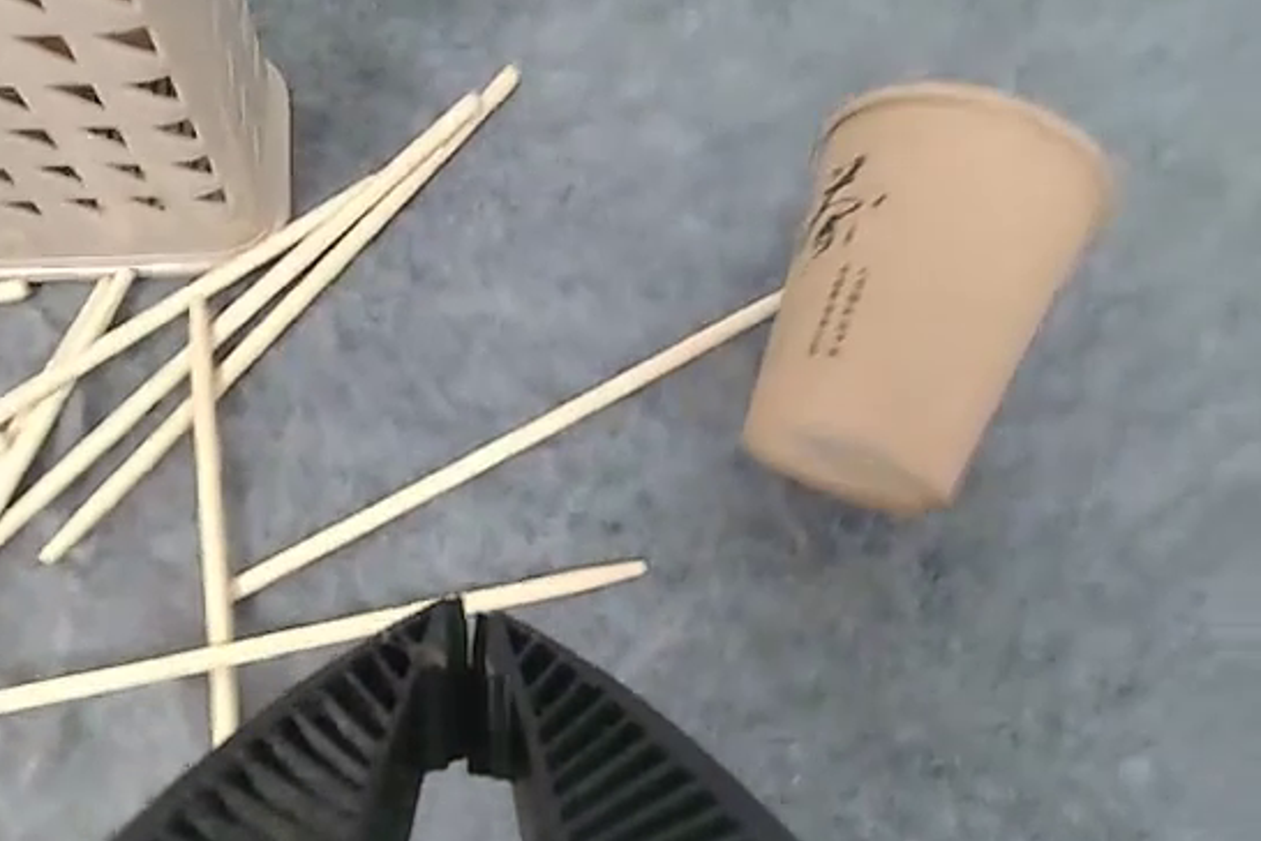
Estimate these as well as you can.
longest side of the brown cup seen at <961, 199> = 0.105 m
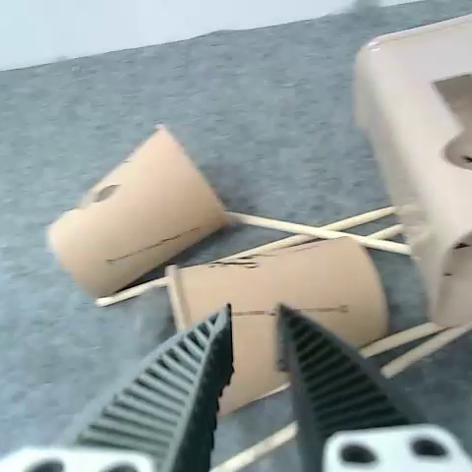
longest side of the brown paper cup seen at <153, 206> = 0.089 m
